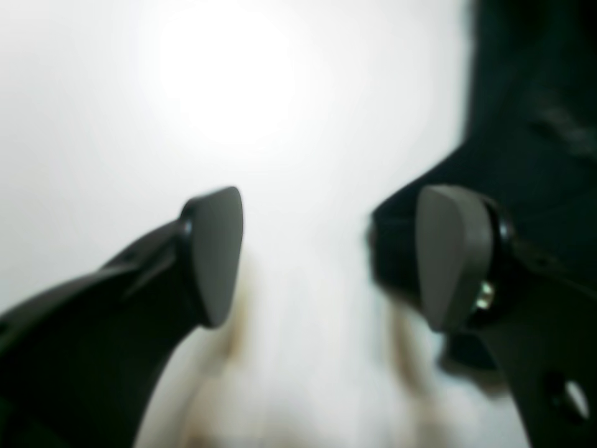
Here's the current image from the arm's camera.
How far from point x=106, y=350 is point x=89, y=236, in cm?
About 11.3 centimetres.
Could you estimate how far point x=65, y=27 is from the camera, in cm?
About 16.3 centimetres.
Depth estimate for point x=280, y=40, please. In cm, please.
About 17.1 centimetres.
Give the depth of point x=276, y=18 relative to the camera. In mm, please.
About 171 millimetres.
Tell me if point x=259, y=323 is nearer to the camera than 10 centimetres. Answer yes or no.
No.
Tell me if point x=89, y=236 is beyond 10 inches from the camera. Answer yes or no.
No.
